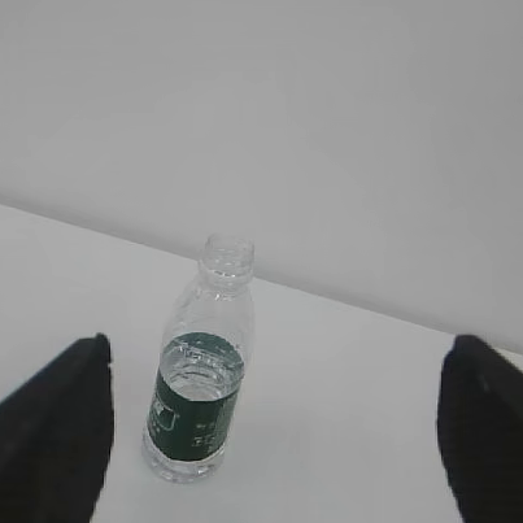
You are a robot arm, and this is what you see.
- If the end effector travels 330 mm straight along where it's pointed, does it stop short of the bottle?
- No.
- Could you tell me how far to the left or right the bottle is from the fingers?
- Left by 36 mm.
